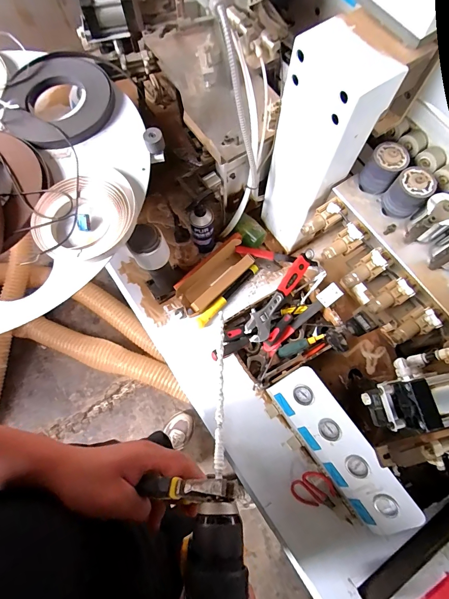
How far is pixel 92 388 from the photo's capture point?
1.401 m

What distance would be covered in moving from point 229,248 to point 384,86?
20.90 inches

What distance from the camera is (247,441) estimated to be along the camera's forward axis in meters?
0.816

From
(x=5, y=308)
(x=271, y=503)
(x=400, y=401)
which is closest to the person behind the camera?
(x=400, y=401)

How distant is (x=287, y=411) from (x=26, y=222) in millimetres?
697

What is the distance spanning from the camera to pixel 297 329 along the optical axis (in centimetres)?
86.8

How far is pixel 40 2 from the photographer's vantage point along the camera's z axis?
0.996 m

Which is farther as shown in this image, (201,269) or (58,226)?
(201,269)

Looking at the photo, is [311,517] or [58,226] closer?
[58,226]

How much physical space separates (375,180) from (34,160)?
0.730 m

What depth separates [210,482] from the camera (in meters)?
0.259

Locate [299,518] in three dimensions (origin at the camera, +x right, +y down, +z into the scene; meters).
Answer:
(0.177, 0.517, 0.742)

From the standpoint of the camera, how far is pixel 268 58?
0.609m

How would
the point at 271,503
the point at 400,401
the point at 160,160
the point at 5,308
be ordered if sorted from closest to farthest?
the point at 400,401 → the point at 5,308 → the point at 160,160 → the point at 271,503

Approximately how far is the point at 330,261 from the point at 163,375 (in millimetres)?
830

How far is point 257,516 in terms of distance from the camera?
4.163 ft

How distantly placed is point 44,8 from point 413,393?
1.493m

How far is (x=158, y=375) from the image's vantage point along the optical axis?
4.405 feet

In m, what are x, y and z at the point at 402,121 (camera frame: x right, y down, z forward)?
(0.352, -0.351, 0.622)

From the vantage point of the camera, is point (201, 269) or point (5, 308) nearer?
point (5, 308)

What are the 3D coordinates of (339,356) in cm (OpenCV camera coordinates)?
(31.2, 15.3, 85.0)

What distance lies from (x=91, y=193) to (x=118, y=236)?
0.127 metres

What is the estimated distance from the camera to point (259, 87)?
0.651m
